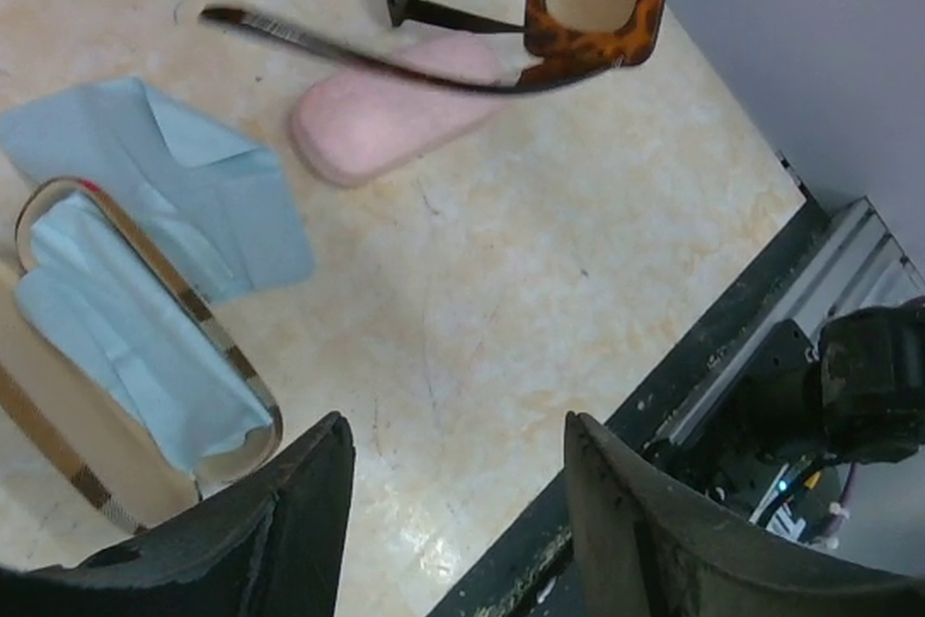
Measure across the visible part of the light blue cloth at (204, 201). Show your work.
Actual size ≈ 16.1 cm
Endpoints: (49, 95), (309, 273)
Size in pixels = √((309 − 49)² + (273 − 95)²) = 315 px
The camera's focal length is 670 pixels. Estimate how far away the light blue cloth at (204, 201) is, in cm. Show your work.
Depth = focal length × actual size ÷ size in pixels = 670 × 16.1 ÷ 315 = 34.2 cm
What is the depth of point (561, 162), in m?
0.495
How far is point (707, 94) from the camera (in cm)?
60.1
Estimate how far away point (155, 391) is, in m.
0.314
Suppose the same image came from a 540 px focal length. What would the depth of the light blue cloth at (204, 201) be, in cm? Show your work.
Depth = focal length × actual size ÷ size in pixels = 540 × 16.1 ÷ 315 = 27.6 cm
